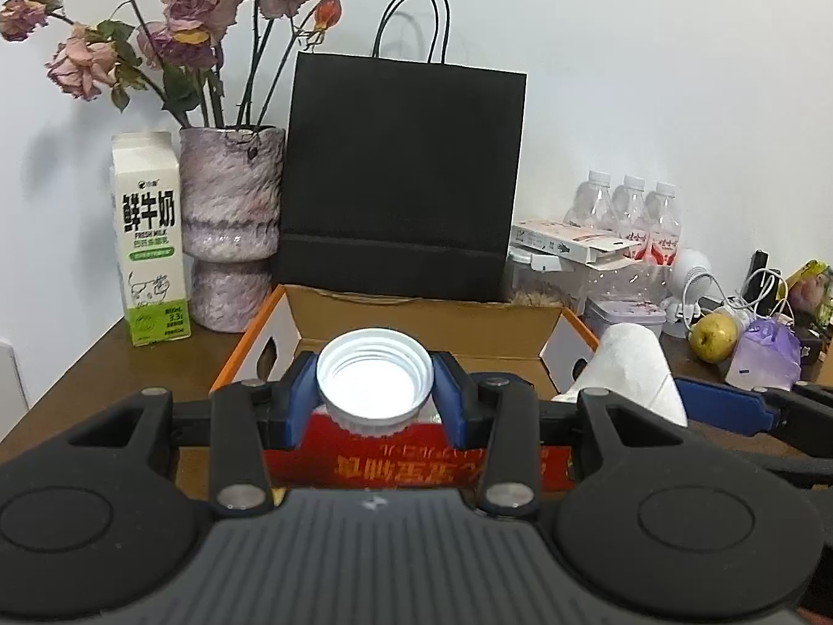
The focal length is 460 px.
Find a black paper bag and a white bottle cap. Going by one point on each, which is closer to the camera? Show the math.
Black paper bag: pixel (401, 166), depth ~ 48.1 cm
White bottle cap: pixel (373, 374), depth ~ 14.7 cm
Compare the depths: 14.7 < 48.1
Answer: white bottle cap
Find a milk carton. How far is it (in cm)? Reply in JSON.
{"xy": [145, 163], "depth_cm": 43.0}
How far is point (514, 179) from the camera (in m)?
0.47
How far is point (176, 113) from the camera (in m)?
0.45
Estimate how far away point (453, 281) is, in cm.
50.6
